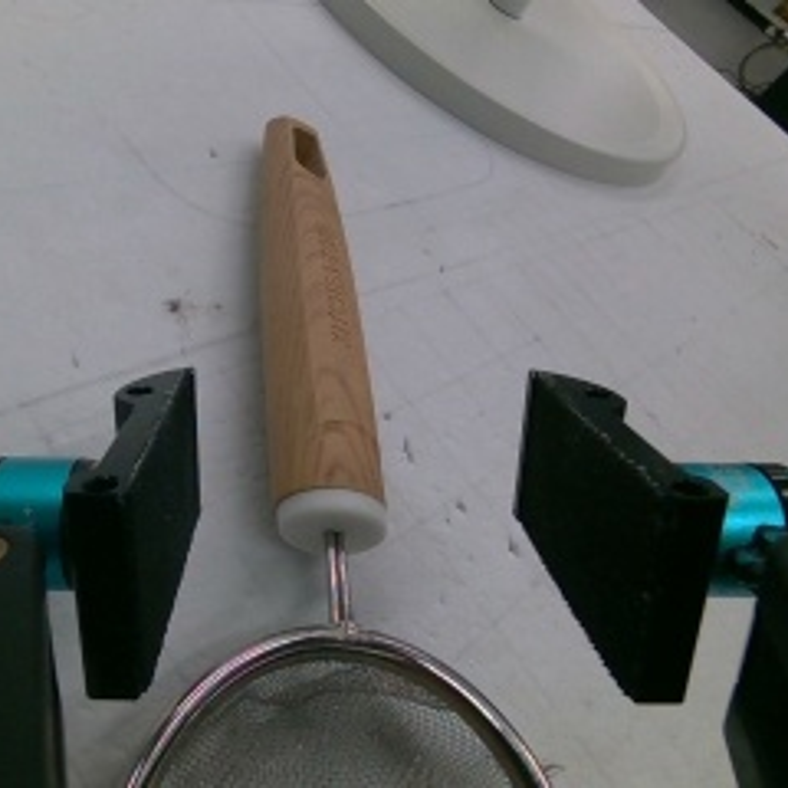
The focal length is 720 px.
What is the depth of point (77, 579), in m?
0.072
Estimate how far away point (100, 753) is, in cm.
8.8
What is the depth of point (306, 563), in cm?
13.2
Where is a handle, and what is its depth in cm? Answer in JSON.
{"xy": [320, 398], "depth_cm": 11.9}
